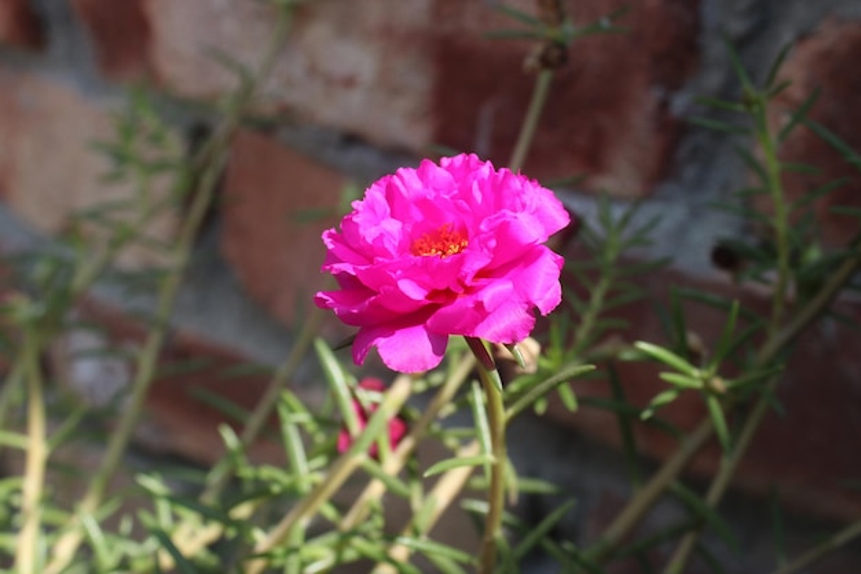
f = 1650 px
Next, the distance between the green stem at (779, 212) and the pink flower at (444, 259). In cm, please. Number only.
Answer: 9.8
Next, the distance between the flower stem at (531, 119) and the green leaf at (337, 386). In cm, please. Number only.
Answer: 7.0
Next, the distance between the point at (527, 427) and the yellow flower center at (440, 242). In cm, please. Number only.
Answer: 14.1
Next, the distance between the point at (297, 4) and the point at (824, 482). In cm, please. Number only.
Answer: 18.2
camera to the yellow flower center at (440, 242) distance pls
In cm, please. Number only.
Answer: 27.2
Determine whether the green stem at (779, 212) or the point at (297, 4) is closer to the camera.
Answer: green stem at (779, 212)
